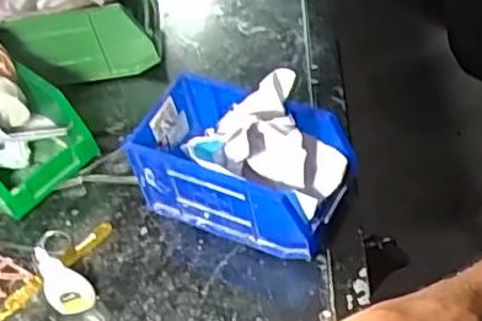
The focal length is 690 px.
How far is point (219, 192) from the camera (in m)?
0.562
